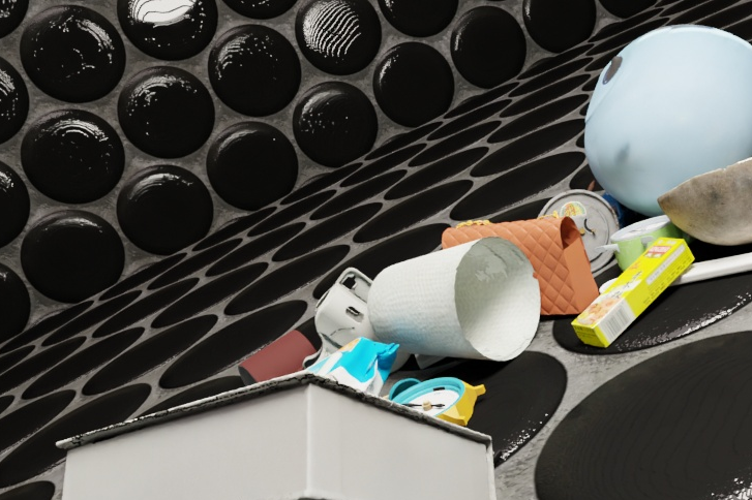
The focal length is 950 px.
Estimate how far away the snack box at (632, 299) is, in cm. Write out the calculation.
Edges: (580, 340), (684, 240)
Real size ≈ 15.0 cm
Size in the image = sqrt((684 - 580)^2 + (340 - 240)^2) = 144 px
Depth = focal length * real size / size in the image = 950 * 15.0 / 144 = 99.0 cm
